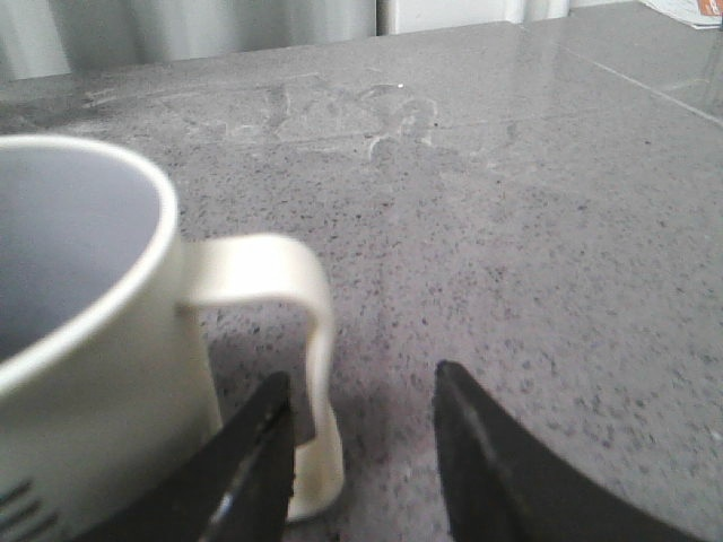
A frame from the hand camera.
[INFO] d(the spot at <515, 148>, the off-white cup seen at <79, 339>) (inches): 11.6
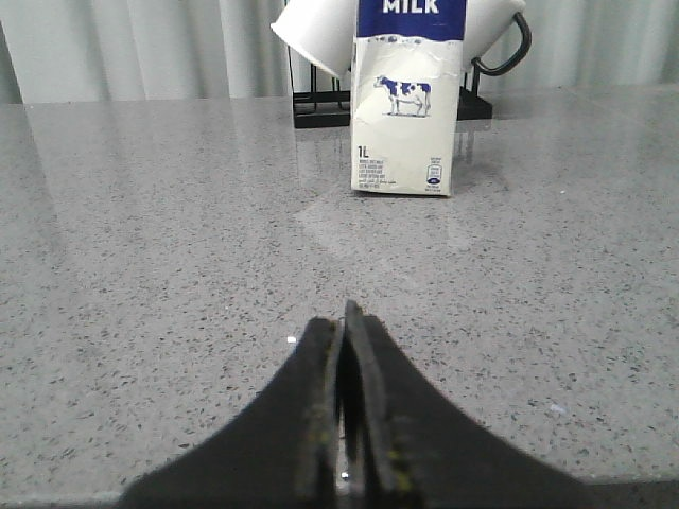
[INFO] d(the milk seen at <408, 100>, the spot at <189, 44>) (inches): 18.7
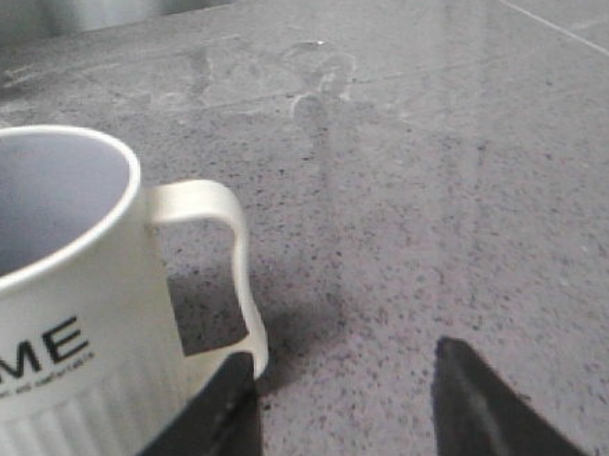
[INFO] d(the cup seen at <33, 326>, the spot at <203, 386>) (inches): 3.0
